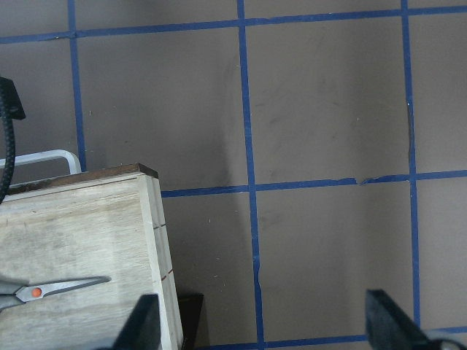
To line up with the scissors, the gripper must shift left.
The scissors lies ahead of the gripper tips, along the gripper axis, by 8.1 inches.
